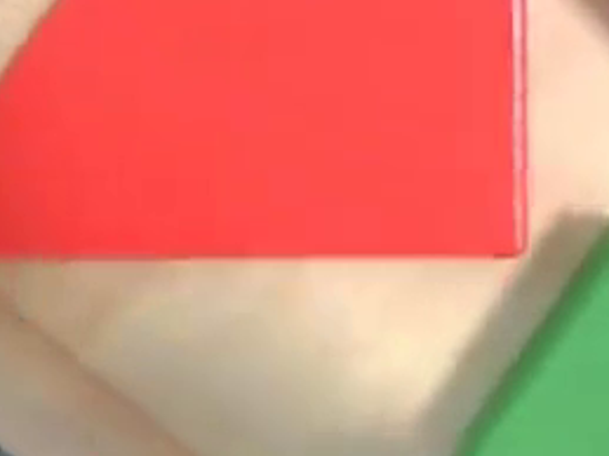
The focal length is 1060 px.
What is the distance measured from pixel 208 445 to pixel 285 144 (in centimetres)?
4.1

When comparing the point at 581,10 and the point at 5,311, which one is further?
the point at 5,311

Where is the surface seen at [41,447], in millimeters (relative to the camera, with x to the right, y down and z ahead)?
(-31, 26, 127)

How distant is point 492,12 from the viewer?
4.03 inches

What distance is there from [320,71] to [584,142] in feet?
0.093

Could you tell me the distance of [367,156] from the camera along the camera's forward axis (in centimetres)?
10.9

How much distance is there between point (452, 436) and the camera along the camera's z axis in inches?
4.84

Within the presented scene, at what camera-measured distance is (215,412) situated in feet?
0.420

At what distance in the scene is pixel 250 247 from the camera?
4.51 inches

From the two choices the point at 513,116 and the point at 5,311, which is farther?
the point at 5,311

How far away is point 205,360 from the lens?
0.126 metres

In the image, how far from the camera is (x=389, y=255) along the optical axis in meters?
0.111

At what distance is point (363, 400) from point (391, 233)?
2.4 cm

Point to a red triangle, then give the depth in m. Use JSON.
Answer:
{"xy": [295, 55], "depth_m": 0.108}

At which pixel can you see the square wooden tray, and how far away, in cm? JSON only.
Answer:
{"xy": [12, 393], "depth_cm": 12.6}

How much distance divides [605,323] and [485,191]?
0.061 ft

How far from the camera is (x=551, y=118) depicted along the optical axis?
0.363 feet

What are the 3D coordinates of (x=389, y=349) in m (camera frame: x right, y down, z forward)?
(0.010, 0.014, 0.122)
